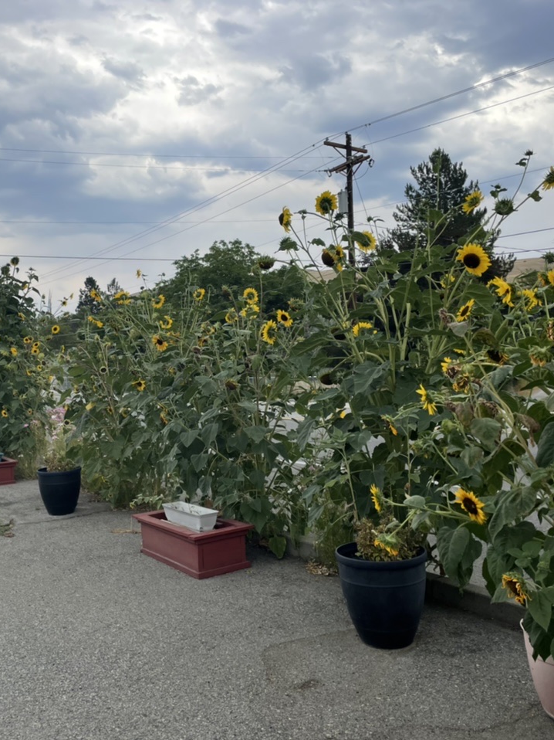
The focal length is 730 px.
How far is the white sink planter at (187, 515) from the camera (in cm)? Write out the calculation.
Opposite edges: (162, 508), (216, 522)
True span ≈ 37.3 cm
Span in the image = √((216 - 162)² + (522 - 508)²) = 56 px
Distance = focal length · true span / span in the image = 730 · 37.3 / 56 = 486.2 cm
